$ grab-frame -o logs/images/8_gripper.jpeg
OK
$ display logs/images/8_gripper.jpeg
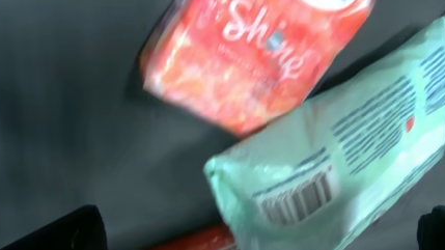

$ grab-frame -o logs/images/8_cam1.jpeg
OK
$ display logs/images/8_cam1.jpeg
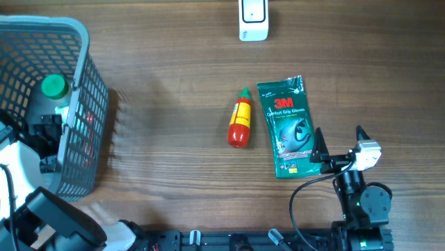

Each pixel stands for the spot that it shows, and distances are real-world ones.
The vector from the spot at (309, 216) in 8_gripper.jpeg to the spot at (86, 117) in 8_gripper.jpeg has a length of 83mm.
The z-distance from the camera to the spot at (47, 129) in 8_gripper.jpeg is 121mm.
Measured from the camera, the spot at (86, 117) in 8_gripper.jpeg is 123mm away.
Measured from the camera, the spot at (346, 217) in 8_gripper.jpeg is 117mm away.
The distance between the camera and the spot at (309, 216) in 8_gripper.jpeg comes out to 112mm.
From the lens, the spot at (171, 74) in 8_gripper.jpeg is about 101mm away.
